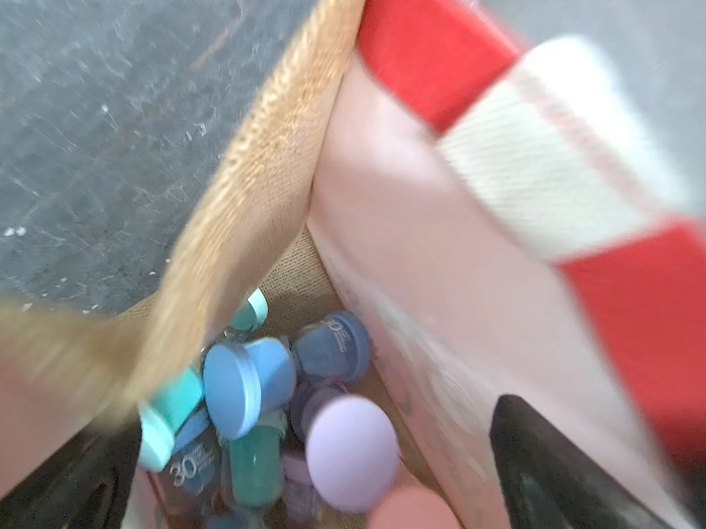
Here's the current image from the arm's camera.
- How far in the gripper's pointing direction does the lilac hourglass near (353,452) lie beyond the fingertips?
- 0.048 meters.
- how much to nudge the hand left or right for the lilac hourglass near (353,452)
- Right 0.017 meters.
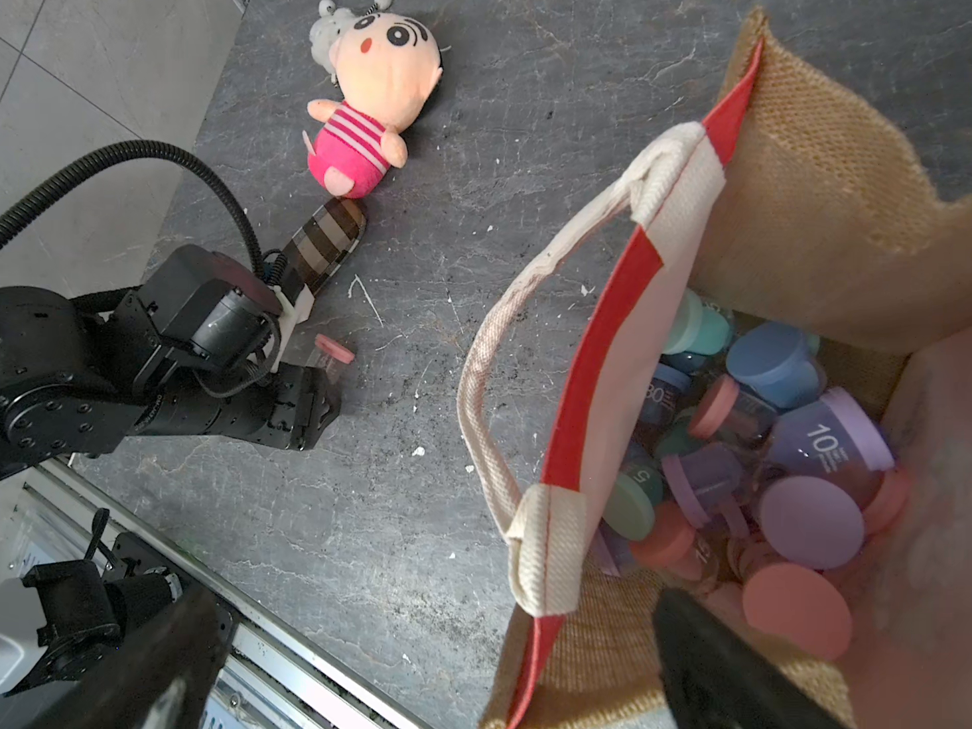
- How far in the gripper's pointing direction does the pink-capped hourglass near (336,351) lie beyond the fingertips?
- 0.352 meters.
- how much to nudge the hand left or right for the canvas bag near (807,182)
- Right 0.133 meters.
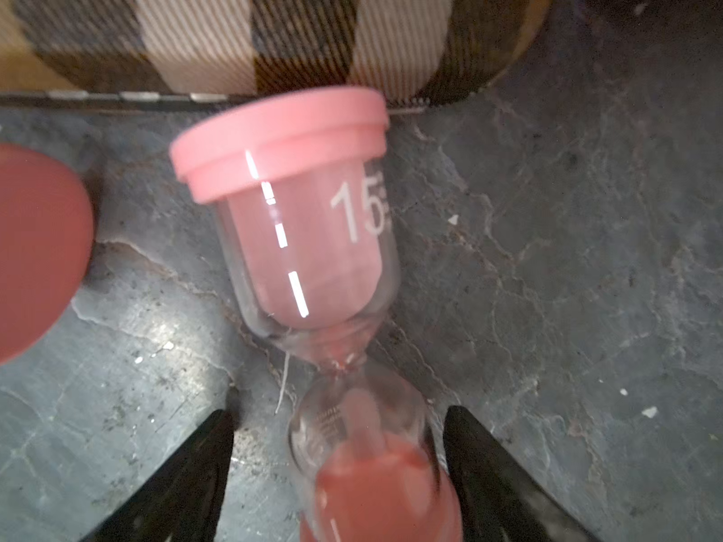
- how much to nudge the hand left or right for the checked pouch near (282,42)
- Left 0.009 meters.
